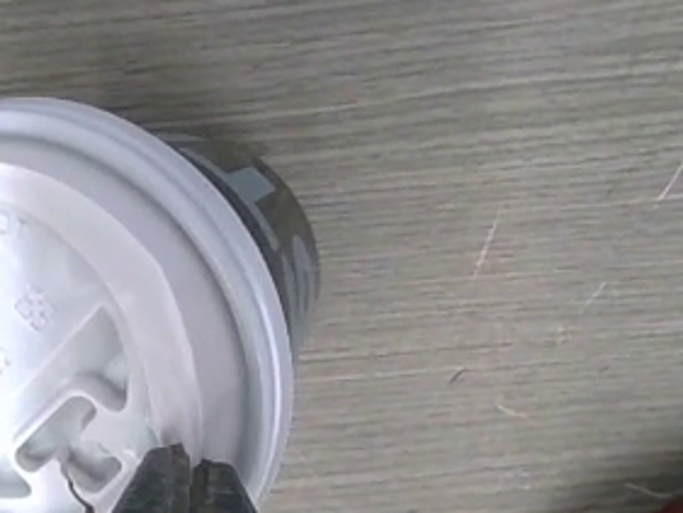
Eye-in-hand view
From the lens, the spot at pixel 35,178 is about 13 centimetres away.
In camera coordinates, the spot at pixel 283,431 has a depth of 15 centimetres.
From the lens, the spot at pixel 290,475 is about 27 centimetres away.
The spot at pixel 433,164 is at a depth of 26 centimetres.
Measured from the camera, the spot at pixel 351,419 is 27 centimetres away.
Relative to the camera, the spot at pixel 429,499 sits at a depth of 28 centimetres.
